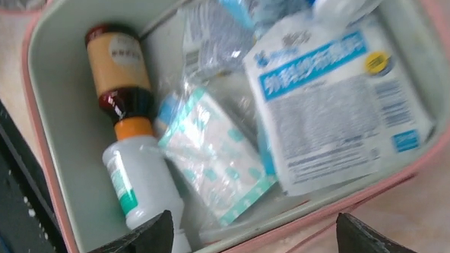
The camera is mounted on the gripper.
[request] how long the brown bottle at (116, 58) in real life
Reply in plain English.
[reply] My estimate is 81 millimetres.
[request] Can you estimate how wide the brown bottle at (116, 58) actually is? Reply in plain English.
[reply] Close to 41 millimetres.
